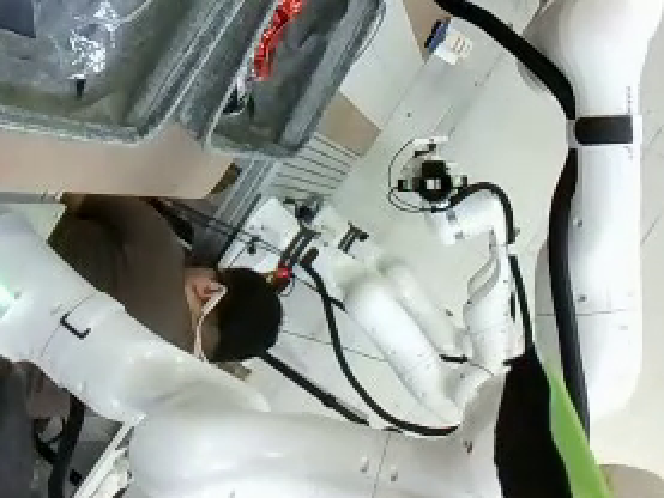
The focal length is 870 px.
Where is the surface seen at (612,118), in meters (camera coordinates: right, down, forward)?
(0.273, -0.120, 0.808)

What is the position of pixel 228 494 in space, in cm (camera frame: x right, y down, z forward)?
(-9.9, 25.0, 85.6)

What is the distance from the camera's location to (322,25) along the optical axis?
0.932m

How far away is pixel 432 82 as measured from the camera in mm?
3614

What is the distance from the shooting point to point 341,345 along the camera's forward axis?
2195mm

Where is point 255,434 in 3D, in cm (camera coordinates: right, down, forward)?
(-7.4, 18.9, 86.6)

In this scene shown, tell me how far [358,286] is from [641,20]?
1.316 metres

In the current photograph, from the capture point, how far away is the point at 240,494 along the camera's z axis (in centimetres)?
85.9

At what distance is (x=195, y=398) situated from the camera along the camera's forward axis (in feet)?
2.942

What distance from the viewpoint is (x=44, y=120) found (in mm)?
491

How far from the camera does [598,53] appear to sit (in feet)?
2.619

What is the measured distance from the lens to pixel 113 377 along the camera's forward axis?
889mm

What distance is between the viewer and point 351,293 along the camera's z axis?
6.774 feet

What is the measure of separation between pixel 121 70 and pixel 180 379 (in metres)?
0.405

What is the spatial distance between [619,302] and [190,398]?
0.444m
